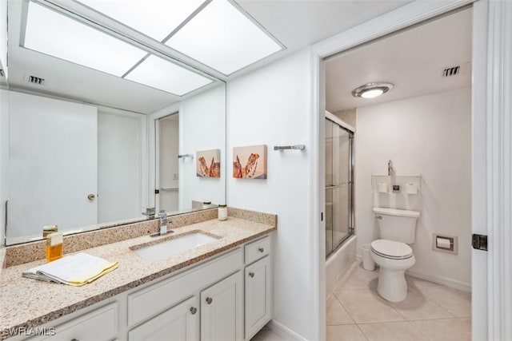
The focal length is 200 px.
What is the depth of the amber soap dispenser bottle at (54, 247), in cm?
101.1
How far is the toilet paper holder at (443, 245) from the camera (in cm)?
238.1
